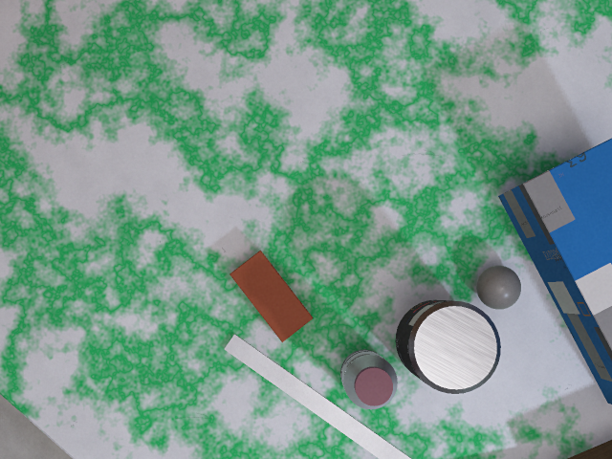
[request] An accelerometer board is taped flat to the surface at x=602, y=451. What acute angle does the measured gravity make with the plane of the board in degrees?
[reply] 0
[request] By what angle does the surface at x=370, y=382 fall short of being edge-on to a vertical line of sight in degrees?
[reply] 90
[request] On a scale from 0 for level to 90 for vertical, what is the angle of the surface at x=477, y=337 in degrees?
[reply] 0
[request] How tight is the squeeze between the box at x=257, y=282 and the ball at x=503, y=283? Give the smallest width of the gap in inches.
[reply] 5.9
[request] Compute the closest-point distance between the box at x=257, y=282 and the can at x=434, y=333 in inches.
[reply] 3.0
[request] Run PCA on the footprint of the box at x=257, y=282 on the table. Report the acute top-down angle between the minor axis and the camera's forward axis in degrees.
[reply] 52
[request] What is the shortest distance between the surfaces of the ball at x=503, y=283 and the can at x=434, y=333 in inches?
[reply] 0.6
